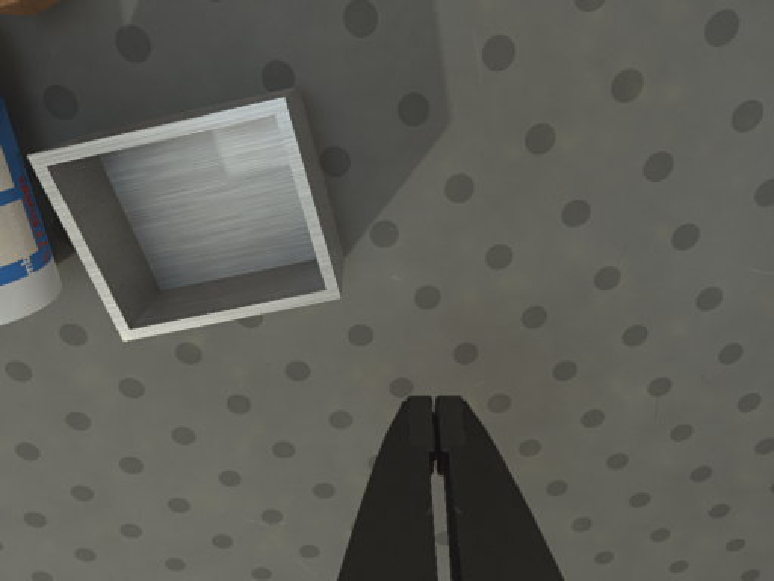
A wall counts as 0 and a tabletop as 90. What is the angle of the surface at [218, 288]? 0 degrees
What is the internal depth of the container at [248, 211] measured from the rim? 3.5 centimeters
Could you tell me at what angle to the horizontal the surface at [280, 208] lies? 0 degrees
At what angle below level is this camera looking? 63 degrees
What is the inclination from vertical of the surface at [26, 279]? 19 degrees
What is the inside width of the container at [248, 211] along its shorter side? 6.8 centimeters
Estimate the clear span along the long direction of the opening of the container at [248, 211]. 8.2 centimeters
